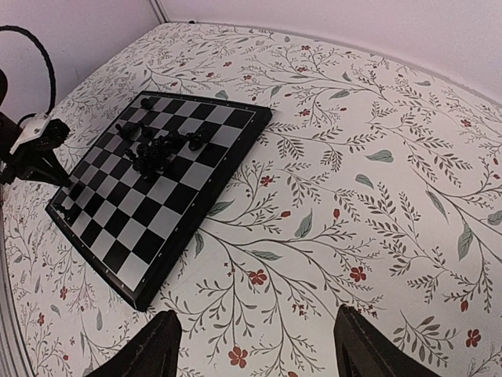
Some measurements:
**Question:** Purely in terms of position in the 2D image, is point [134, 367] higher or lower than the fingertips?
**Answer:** lower

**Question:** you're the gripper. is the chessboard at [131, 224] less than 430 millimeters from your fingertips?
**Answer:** yes

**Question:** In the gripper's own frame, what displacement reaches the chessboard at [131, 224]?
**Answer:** left by 140 millimeters, down by 73 millimeters, forward by 179 millimeters

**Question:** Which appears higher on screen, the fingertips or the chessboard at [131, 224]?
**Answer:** the chessboard at [131, 224]

